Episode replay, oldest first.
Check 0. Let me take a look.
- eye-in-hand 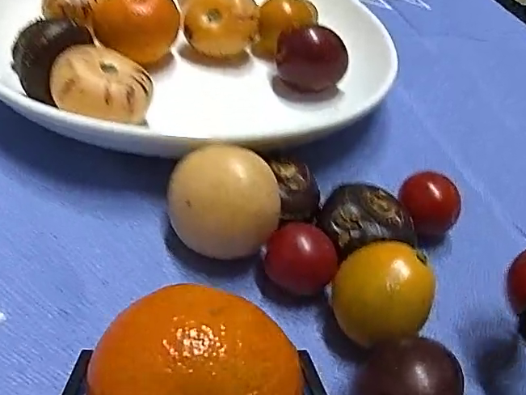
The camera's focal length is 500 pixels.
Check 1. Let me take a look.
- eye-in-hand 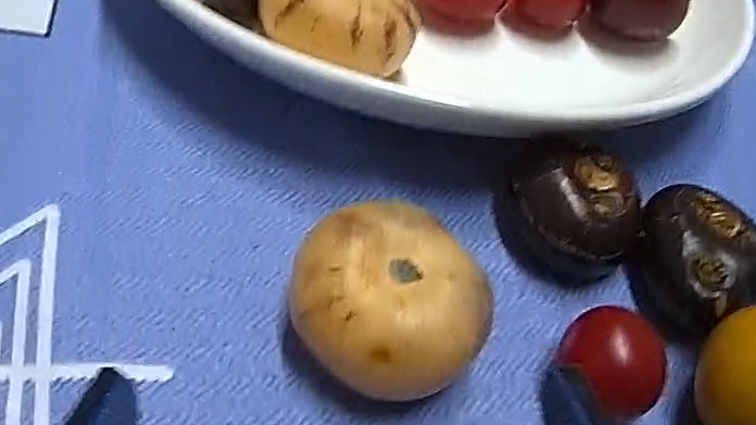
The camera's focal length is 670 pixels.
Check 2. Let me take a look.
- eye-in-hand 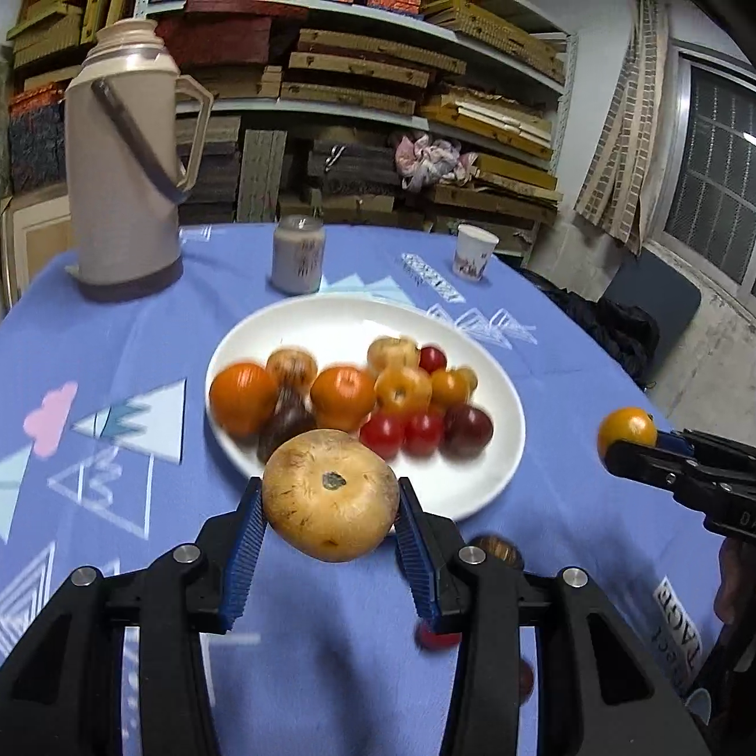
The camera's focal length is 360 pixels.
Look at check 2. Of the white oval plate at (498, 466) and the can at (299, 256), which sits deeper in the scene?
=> can
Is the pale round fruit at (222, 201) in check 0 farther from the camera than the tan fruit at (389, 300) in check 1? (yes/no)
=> yes
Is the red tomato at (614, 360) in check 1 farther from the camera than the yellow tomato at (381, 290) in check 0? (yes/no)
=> no
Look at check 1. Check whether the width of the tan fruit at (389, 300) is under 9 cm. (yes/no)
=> yes
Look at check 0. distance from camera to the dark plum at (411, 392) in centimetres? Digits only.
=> 12.9
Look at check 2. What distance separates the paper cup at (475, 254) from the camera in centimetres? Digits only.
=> 52.3
